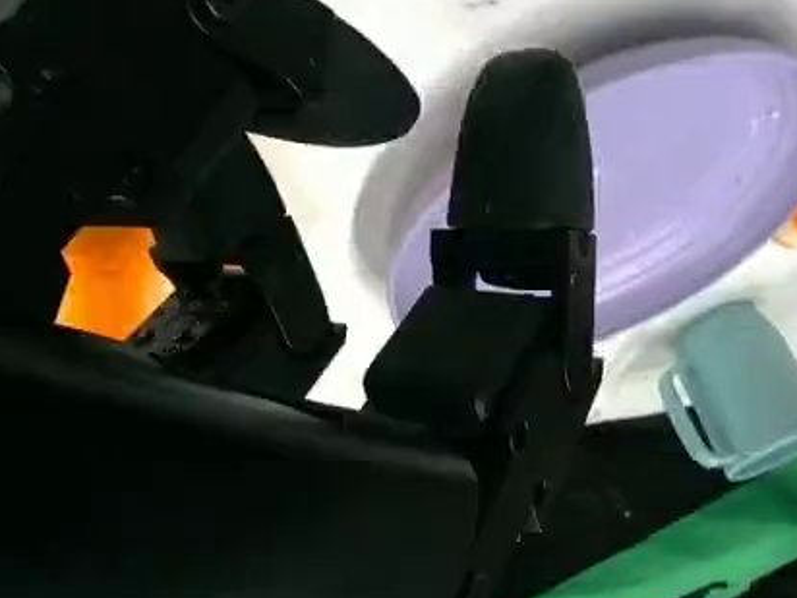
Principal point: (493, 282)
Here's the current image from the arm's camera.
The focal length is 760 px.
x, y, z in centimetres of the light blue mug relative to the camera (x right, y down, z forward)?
(15.0, 7.6, 45.2)
